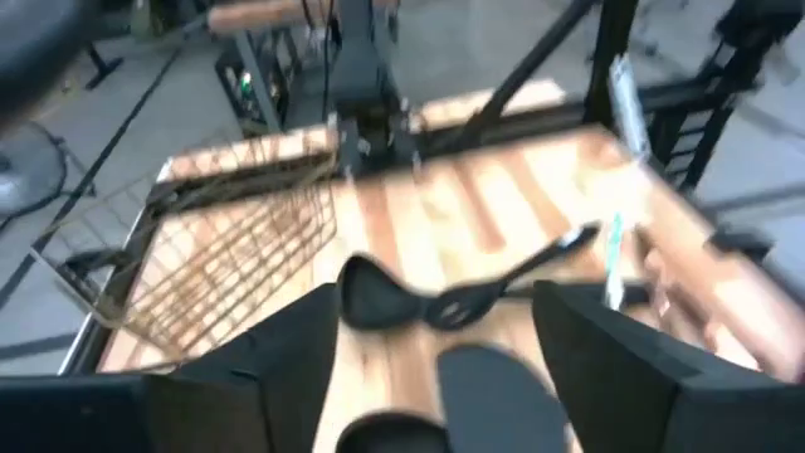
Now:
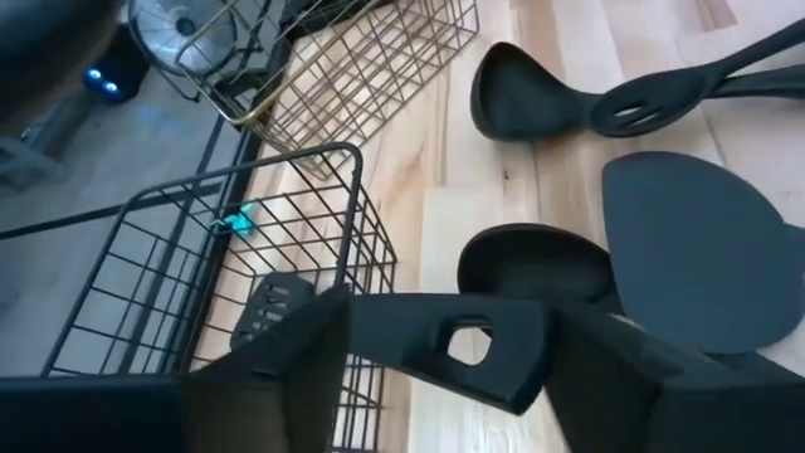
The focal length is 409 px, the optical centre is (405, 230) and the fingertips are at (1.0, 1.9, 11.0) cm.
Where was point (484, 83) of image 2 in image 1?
[346, 284]
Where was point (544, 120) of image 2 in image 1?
[392, 313]
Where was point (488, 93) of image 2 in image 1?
[349, 293]
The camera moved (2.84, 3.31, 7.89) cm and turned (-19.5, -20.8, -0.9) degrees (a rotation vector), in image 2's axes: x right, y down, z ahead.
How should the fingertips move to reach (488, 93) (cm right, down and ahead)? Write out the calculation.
In image 1: (349, 293)
Lens distortion: small
Corrected for the turn = (349, 293) rotated by (19.5, 20.8, 0.9) degrees = (501, 151)
Parallax in y = 151 - 93 = 58 px
Pixels from centre = 151 - 230 = -79 px
Depth = (focal length * move down - pixels from centre * move ahead) / parallax = (409 * 3.31 - (-79) * 7.89) / 58 = (1353.79 - (-623.31)) / 58 = 1977.1 / 58 = 34.1 cm
Right of the camera ~ 7.0 cm
Down from the camera ~ -11.5 cm
Offset = (right, down, depth) - fingertips = (7.0, -11.5, 34.1) - (1.0, 1.9, 11.0) = (6.0, -13.4, 23.1) cm
Would closing now pinch that exact spot? no
